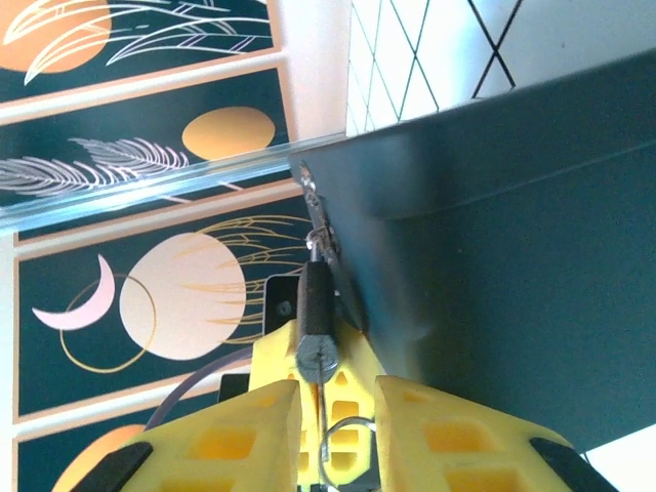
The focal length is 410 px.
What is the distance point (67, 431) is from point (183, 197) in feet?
1.601

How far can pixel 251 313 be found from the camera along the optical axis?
0.786 metres

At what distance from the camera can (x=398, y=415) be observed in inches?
2.81

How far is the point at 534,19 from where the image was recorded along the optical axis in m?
0.216

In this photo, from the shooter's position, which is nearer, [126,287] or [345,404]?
[345,404]

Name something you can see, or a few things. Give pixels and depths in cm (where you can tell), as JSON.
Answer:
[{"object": "hasp", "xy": [312, 197]}, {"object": "wire ring", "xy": [346, 443]}, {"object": "thin shackle", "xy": [318, 243], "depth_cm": 14.7}, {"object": "key", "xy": [321, 415], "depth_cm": 14.1}]

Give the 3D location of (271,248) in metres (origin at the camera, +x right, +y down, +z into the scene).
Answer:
(-0.115, -0.004, 0.828)

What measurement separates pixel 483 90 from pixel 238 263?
626 mm

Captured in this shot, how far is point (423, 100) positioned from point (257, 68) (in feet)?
1.223

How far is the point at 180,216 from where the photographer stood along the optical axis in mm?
851

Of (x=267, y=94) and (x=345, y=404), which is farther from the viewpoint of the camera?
(x=267, y=94)

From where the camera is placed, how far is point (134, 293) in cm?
80.1

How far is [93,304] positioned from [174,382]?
23.0cm

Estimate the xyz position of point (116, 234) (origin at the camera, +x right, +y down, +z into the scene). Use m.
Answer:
(-0.440, -0.034, 0.839)

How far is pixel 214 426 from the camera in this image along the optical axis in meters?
0.071

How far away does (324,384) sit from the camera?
0.138 meters

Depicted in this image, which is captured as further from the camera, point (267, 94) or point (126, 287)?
point (126, 287)

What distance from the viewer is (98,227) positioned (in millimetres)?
843
